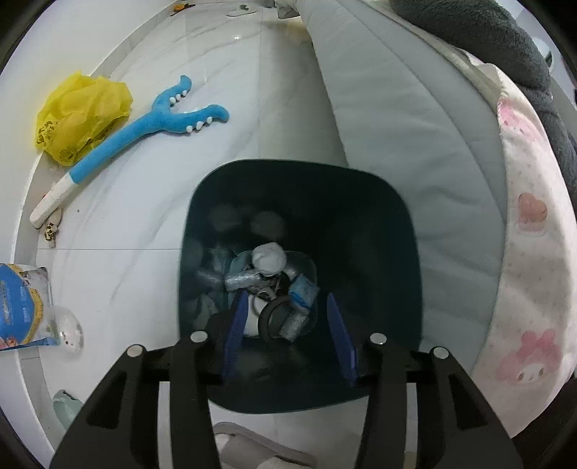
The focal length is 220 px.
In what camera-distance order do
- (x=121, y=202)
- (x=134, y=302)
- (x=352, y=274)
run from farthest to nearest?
(x=121, y=202), (x=134, y=302), (x=352, y=274)

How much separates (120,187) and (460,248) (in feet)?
2.145

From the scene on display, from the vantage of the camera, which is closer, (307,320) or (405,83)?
(405,83)

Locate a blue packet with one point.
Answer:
(20, 307)

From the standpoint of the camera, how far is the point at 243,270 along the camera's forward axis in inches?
16.67

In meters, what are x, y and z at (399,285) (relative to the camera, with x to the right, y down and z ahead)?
(0.128, 0.052, 0.225)

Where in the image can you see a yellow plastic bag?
(79,115)

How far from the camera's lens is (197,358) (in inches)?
2.63

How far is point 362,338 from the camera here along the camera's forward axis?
7.9 cm

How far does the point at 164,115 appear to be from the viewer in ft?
1.521

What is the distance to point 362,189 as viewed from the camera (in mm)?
236

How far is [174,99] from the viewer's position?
20.21 inches

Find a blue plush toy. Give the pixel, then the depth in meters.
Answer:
(144,126), 0.445 meters

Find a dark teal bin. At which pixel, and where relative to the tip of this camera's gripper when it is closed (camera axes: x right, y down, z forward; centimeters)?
[299, 169], offset (1.2, -10.4, 8.2)

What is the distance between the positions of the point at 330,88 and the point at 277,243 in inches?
13.61

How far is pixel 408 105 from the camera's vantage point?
195 mm

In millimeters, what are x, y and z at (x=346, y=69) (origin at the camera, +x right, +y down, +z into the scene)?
(109, -316, 312)

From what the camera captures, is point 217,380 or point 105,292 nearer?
point 217,380

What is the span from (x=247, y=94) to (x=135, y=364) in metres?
0.735

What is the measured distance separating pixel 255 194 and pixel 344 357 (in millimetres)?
206

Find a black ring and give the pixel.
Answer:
(272, 319)

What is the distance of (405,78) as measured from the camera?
0.629ft
